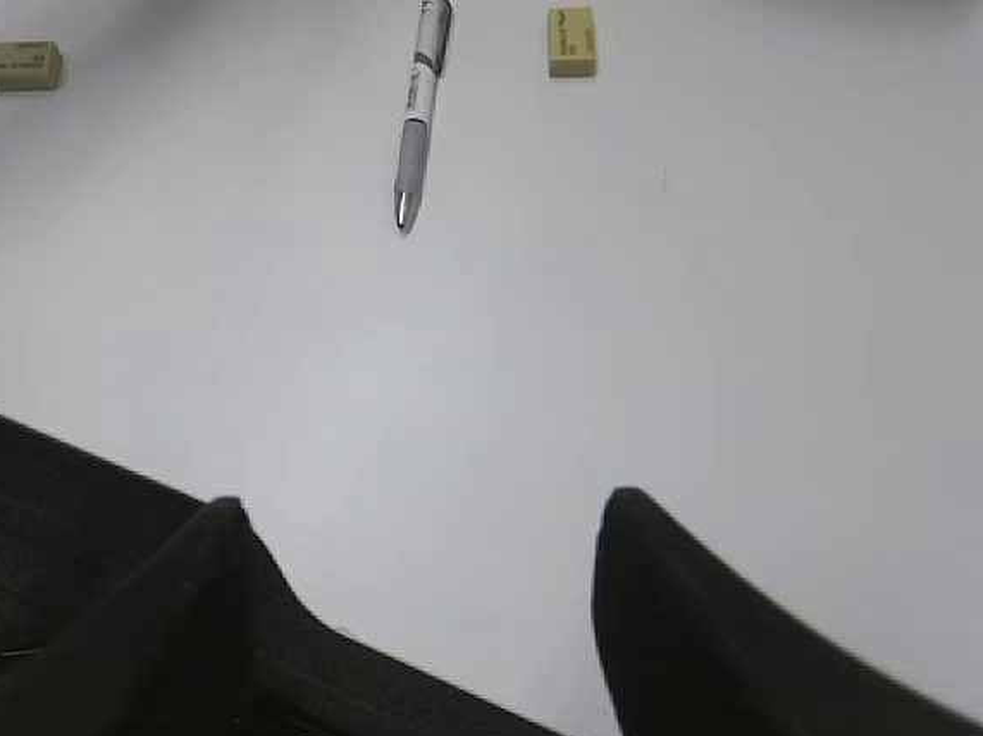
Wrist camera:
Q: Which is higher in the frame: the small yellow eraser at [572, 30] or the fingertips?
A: The small yellow eraser at [572, 30].
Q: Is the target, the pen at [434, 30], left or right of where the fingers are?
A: Right.
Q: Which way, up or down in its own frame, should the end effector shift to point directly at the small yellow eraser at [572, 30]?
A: Up.
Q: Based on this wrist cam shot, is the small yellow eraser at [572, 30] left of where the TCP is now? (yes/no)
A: No.
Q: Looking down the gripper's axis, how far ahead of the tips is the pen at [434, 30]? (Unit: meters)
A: 0.346 meters.
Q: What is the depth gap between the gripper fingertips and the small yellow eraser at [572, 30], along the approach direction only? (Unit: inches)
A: 13.2 inches.
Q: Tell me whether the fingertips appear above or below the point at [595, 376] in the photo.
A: Below.
